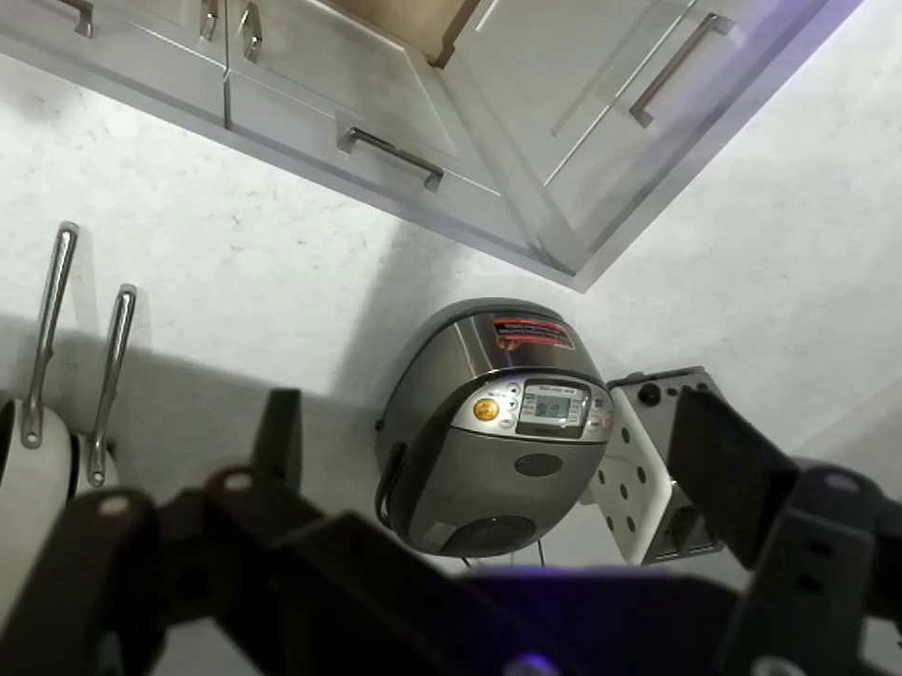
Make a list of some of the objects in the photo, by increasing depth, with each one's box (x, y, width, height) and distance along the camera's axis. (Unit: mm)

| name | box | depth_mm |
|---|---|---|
| gray rice cooker | [375, 300, 239, 257] | 740 |
| white frying pan | [72, 284, 65, 211] | 778 |

